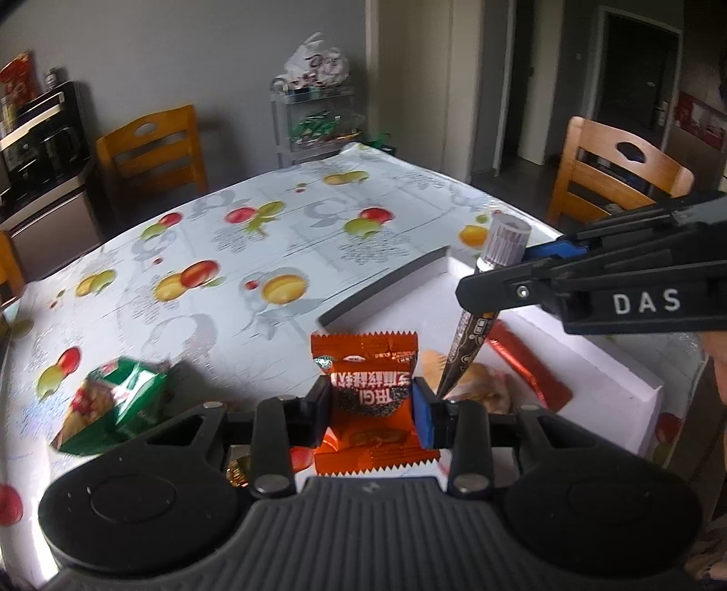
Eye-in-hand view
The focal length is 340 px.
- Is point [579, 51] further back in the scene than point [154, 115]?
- yes
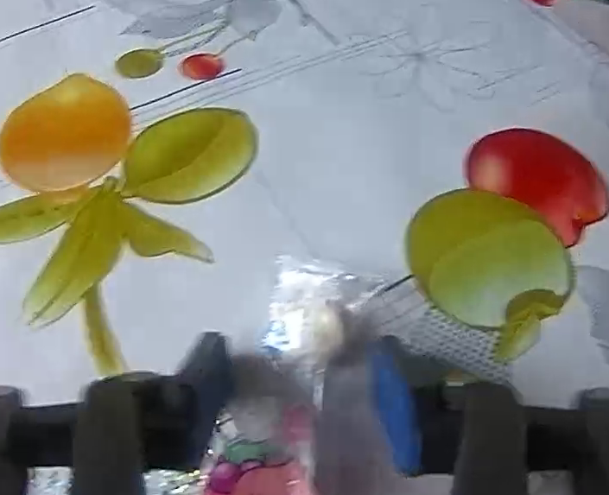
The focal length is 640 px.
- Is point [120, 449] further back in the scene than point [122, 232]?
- no
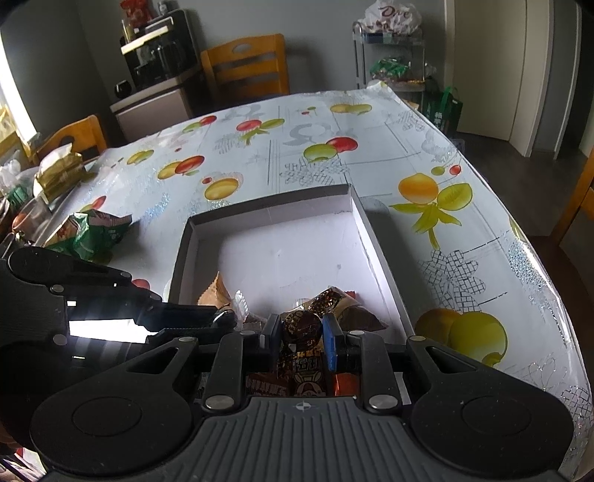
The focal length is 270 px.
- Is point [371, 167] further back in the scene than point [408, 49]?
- no
